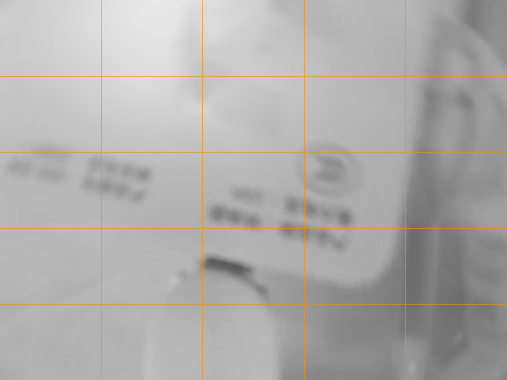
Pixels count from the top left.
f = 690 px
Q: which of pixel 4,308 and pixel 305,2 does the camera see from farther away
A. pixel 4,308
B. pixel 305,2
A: A.
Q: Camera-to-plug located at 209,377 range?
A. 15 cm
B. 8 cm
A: B.
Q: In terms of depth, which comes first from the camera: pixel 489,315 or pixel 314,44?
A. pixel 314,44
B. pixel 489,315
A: A.
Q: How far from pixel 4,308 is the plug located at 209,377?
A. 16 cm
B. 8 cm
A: A.
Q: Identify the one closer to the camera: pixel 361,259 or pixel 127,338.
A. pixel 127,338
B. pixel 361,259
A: B.
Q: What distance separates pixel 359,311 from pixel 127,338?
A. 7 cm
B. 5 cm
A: A.
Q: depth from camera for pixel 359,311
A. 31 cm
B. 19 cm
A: B.
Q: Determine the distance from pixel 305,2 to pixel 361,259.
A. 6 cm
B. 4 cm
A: B.
